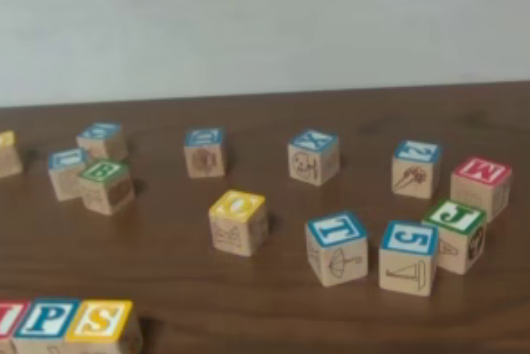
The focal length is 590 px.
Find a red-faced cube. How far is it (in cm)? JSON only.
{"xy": [478, 183], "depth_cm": 38.8}
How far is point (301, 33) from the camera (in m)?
0.59
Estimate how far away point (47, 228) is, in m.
0.45
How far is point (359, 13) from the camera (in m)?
0.58
